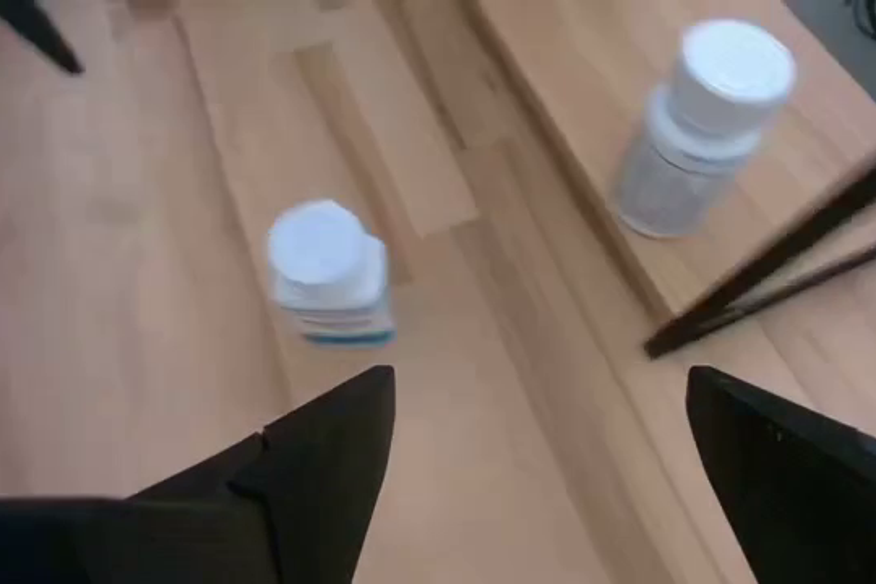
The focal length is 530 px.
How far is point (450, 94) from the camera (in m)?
0.361
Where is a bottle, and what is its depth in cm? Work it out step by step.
Pixel: (712, 111)
Endpoints: (647, 100), (747, 157)
Size in the image = sqrt((747 - 647)**2 + (157 - 100)**2) = 115 px
True size ~ 4.8 cm
Depth = focal length * true size / size in the image = 530 * 4.8 / 115 = 22.1 cm
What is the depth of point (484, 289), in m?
0.303
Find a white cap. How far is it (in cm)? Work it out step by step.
Pixel: (737, 70)
Endpoints: (676, 65), (788, 92)
Size in the image = sqrt((788 - 676)**2 + (92 - 65)**2) = 115 px
True size ~ 4.3 cm
Depth = focal length * true size / size in the image = 530 * 4.3 / 115 = 19.8 cm
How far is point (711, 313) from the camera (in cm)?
22.9
